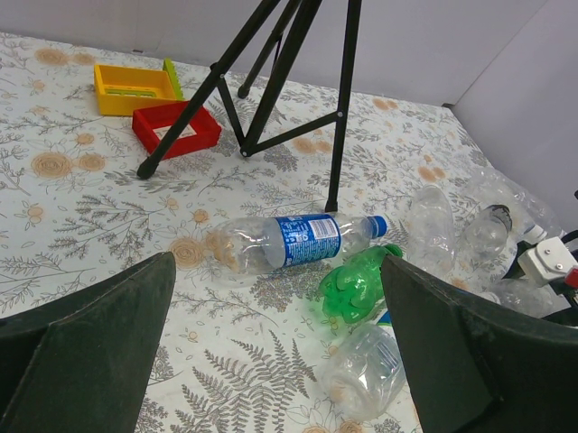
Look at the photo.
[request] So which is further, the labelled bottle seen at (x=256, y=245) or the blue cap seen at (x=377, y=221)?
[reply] the blue cap
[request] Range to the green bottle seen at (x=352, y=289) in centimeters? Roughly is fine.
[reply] about 37 centimeters
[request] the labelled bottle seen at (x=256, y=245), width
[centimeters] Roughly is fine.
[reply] about 6 centimeters
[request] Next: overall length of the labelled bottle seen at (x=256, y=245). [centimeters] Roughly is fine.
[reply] about 21 centimeters
